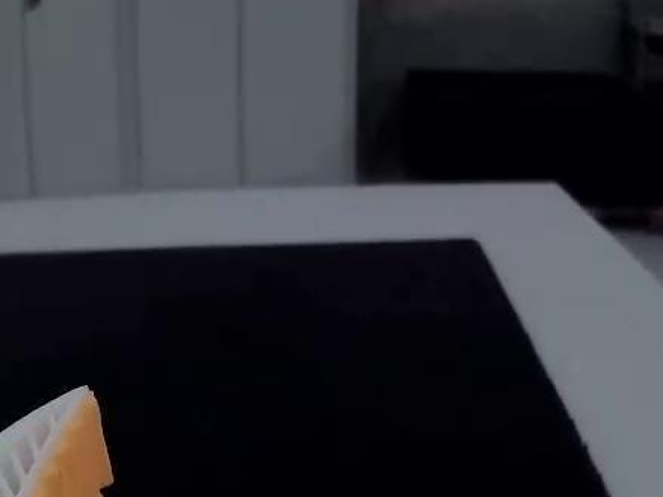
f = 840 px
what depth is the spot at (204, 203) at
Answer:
3.6 feet from the camera.
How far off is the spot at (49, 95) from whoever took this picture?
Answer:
About 11.7 feet from the camera.
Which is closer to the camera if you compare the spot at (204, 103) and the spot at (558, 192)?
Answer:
The closer one is the spot at (558, 192).
